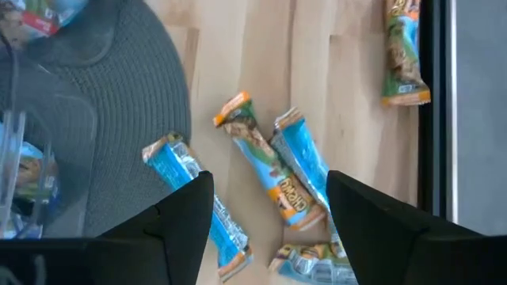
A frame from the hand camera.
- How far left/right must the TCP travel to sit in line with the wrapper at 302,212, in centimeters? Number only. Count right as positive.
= 3.3
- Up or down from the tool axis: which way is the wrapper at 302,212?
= down
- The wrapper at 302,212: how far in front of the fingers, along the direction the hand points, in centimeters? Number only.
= 9.4
